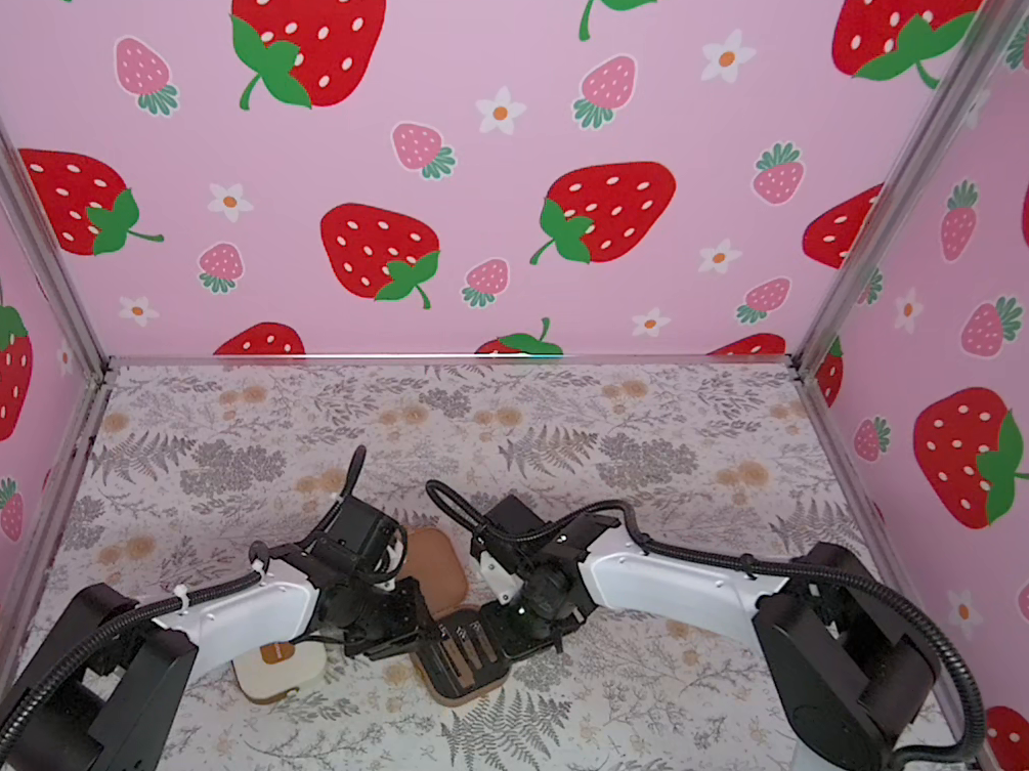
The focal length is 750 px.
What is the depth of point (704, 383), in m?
1.205
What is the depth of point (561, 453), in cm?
111.9
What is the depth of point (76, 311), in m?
1.162
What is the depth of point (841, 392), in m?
1.190
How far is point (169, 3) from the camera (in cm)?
85.0
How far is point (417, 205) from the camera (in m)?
1.055
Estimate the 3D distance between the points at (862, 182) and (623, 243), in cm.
32.7
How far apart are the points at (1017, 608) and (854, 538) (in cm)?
20.8
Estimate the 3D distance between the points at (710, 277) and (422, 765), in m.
0.816
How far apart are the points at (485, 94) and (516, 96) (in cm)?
4.0
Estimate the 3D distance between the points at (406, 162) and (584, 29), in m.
0.268
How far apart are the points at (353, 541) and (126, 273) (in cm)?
64.5
